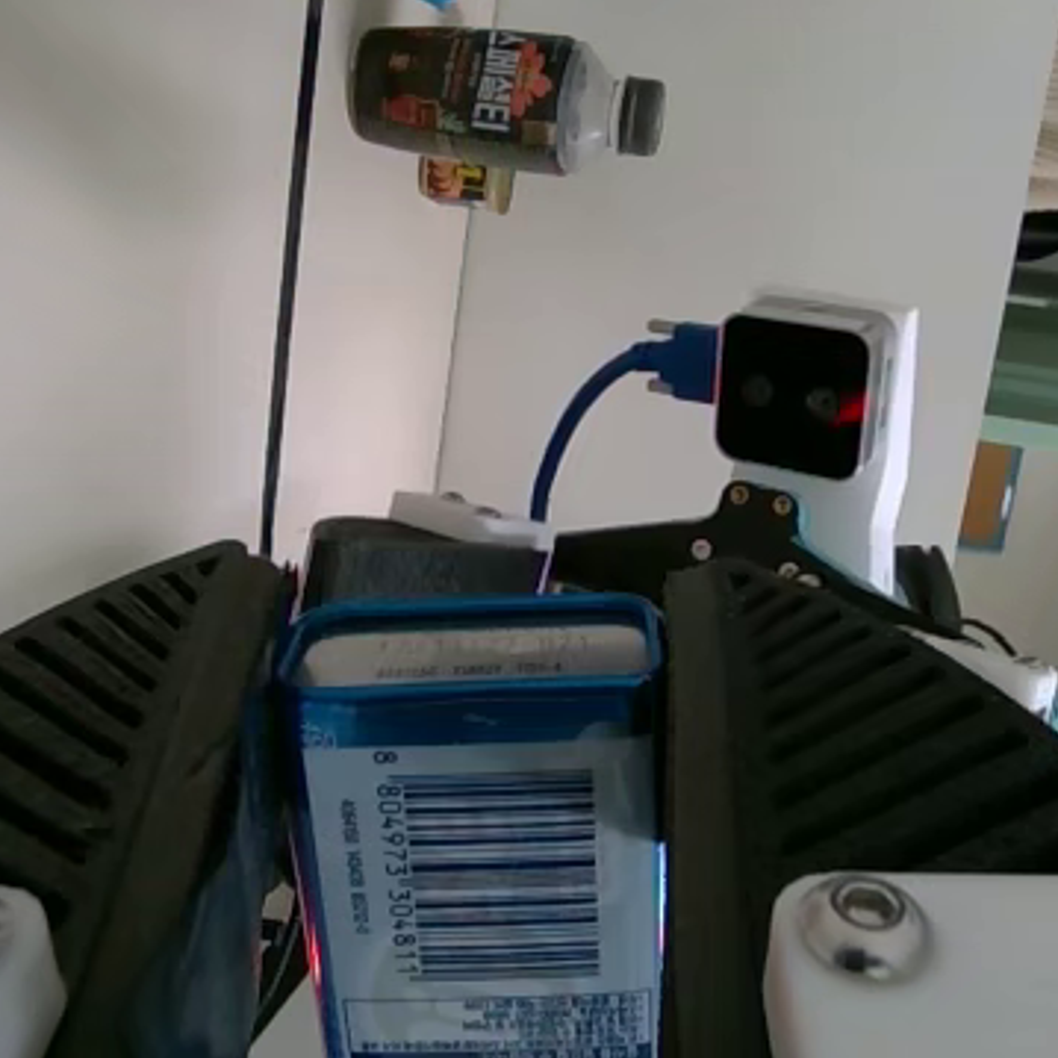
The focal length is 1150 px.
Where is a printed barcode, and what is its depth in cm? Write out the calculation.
Position in the image: (502, 844)
Edge pixels: (411, 879), (596, 873)
Apparent size = sqrt((596 - 411)^2 + (879 - 873)^2) = 185 px
Real size ≈ 1.8 cm
Depth = focal length * real size / apparent size = 1150 * 1.8 / 185 = 11.2 cm
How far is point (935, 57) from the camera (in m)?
0.769
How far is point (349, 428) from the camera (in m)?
0.684
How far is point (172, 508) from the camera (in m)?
0.499
